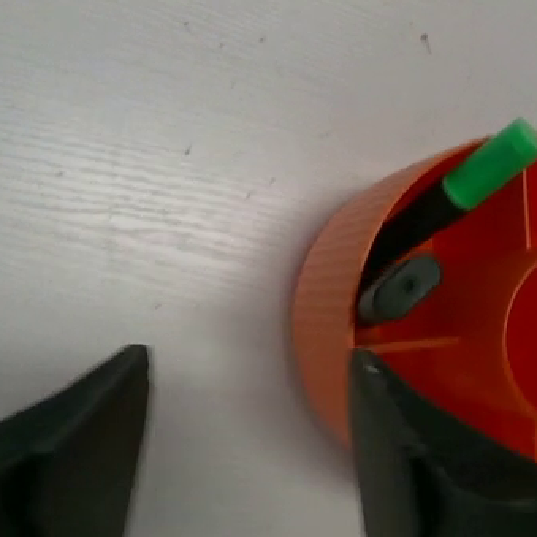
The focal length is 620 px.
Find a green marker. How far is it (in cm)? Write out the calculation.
Location: (515, 146)
Edge pixels: (431, 186), (457, 220)
Span in the image = √((457 - 431)² + (220 - 186)²) = 43 px
Physical span ≈ 1.6 cm
Distance from the camera = focal length · physical span / span in the image = 620 · 1.6 / 43 = 23.1 cm
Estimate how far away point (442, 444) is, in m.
0.087
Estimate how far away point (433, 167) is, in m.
0.229
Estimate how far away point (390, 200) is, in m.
0.223
